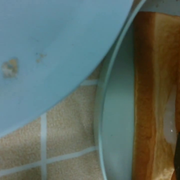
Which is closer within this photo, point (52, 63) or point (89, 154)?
point (52, 63)

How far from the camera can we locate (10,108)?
8.9 centimetres

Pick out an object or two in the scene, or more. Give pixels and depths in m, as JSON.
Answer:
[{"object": "fried egg", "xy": [170, 120], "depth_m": 0.127}]

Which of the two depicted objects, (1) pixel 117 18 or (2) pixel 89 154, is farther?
(2) pixel 89 154

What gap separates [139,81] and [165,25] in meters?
0.035

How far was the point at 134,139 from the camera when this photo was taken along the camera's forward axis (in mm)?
142

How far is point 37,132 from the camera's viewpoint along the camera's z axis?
11.3cm

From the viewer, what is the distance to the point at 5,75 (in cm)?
9.8

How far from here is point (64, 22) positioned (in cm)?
10.7

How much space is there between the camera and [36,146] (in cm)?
11.4

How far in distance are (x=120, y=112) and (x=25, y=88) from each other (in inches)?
2.41

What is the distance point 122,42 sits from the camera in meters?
0.126

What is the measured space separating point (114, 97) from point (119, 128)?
2.0 centimetres

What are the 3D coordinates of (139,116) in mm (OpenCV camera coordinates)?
(30, 16, 136)

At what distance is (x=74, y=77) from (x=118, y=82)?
3.9 cm

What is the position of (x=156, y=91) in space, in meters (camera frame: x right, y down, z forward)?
(0.037, 0.001, 0.124)

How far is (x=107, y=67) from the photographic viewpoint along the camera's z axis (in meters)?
0.111
